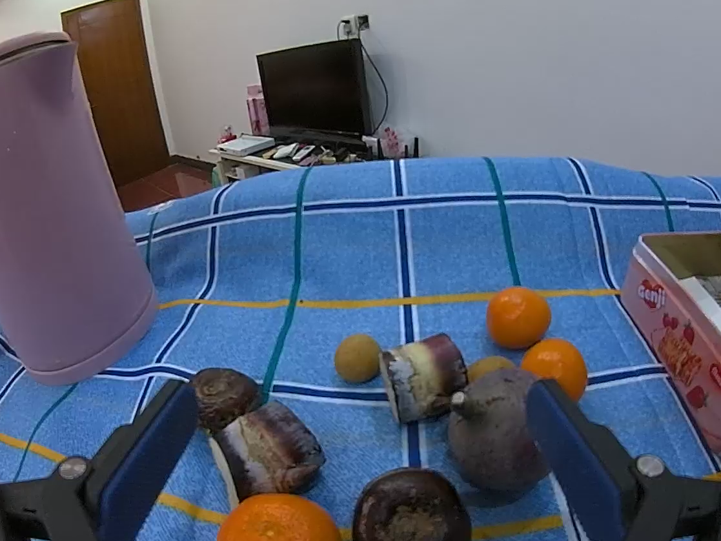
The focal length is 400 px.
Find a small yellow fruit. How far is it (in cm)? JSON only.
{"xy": [357, 357], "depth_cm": 20.3}
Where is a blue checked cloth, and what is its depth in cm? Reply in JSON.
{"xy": [345, 255], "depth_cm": 28.9}
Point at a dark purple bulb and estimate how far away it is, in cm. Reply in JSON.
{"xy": [491, 435], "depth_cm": 13.0}
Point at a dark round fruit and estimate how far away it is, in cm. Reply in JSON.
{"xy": [411, 521], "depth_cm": 11.6}
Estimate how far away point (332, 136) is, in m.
1.792
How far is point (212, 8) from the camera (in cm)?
229.8
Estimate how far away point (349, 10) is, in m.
1.546
